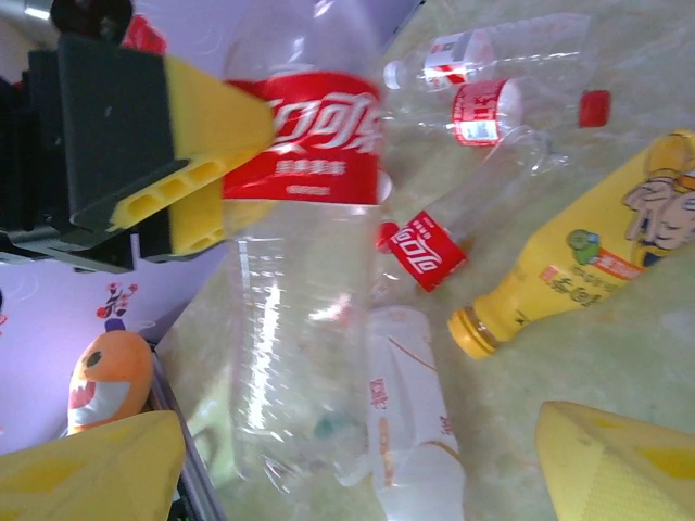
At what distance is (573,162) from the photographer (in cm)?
37.9

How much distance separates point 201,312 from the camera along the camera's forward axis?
0.594m

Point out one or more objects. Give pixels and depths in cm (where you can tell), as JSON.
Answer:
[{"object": "clear plastic bottle", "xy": [310, 142]}, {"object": "yellow squeeze bottle", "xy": [592, 255], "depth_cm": 27.6}]

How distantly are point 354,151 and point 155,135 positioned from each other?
0.214 feet

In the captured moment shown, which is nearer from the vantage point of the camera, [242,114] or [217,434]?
[242,114]

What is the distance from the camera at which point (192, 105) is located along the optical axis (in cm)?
13.0

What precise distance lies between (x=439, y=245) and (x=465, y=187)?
98mm

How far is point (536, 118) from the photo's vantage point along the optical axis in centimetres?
40.4

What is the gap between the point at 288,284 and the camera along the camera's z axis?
0.532 feet

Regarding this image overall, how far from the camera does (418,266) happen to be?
0.361 meters

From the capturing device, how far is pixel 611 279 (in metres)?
0.277

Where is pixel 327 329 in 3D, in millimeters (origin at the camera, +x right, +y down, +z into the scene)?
(-9, 27, 166)

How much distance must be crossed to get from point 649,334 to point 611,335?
0.076 ft

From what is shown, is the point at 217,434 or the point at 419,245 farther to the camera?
the point at 217,434

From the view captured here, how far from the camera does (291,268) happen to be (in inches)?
6.33

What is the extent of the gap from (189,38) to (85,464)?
57.1 centimetres

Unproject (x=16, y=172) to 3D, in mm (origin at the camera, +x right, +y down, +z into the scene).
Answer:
(-102, -27, 128)

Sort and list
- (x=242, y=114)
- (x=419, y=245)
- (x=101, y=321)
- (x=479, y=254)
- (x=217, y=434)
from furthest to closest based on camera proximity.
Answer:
(x=101, y=321) > (x=217, y=434) > (x=479, y=254) > (x=419, y=245) > (x=242, y=114)
